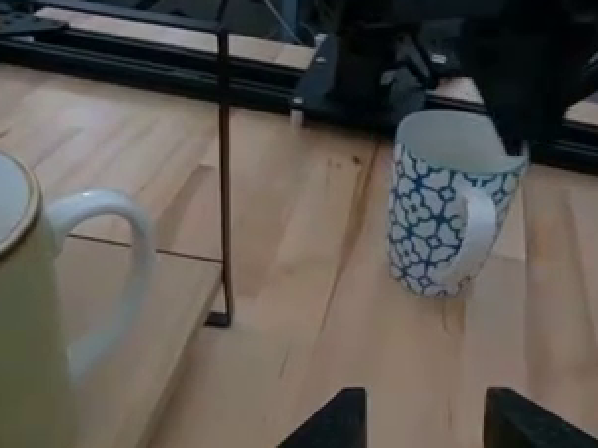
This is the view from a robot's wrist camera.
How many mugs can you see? There are two mugs.
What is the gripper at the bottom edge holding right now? Nothing
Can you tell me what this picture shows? A wooden tabletop with a blue-and-white patterned mug near some dark robot equipment, a yellowish-green mug with a white handle by a thin black metal frame at the left, and dark gripper fingers at the bottom edge.
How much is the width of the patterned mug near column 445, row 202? 3.0in
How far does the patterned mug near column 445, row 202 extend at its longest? 5.0in
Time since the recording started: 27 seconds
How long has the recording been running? 27 seconds
